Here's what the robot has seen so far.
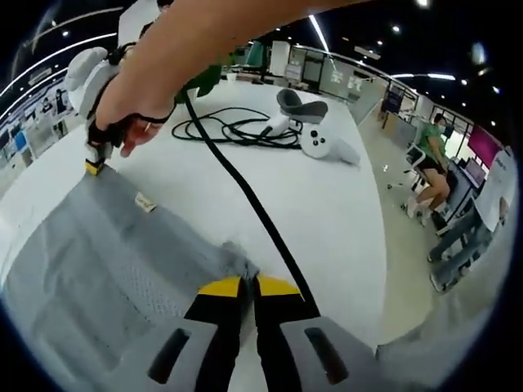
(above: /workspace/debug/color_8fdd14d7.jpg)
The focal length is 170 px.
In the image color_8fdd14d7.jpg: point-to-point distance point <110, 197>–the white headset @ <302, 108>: 47.4 cm.
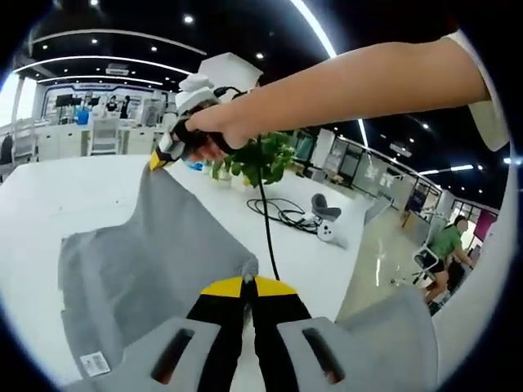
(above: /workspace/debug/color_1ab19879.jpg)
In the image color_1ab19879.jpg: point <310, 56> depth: 237.7 cm.
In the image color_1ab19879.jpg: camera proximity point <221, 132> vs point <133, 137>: Point <221, 132>.
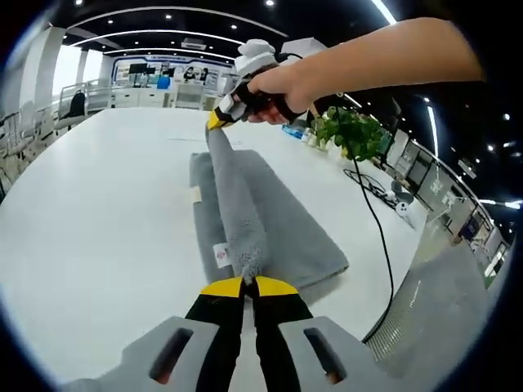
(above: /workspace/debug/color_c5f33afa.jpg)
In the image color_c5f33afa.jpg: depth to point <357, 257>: 25.7 cm.
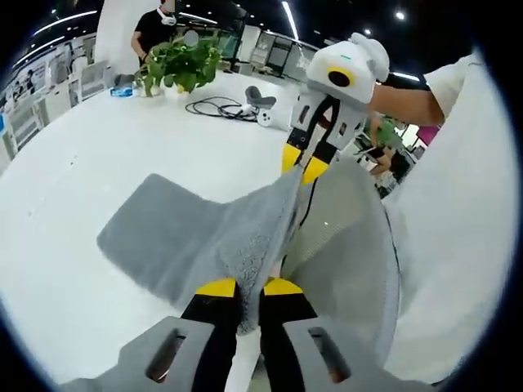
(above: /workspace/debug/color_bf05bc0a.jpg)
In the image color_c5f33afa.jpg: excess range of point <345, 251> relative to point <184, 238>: 6.9 cm.
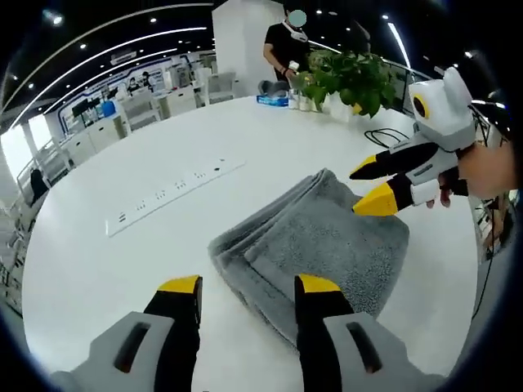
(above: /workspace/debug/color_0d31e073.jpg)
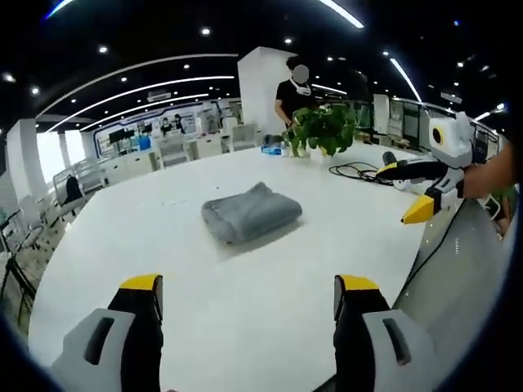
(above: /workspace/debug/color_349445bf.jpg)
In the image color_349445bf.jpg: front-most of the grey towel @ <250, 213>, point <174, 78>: The grey towel @ <250, 213>.
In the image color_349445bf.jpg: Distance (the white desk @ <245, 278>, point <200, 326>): 11.0 cm.
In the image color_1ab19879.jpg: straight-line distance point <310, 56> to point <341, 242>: 348.8 cm.
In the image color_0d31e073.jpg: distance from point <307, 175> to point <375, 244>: 18.2 cm.
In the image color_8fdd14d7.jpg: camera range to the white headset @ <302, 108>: 41.7 cm.
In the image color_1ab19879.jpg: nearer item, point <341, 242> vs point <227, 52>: Point <341, 242>.
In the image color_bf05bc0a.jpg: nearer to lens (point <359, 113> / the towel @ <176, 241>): Point <359, 113>.
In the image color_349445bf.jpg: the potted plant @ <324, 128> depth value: 68.9 cm.
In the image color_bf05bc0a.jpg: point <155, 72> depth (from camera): 45.3 cm.
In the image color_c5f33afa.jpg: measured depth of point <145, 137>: 40.7 cm.
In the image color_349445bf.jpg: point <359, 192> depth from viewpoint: 50.2 cm.
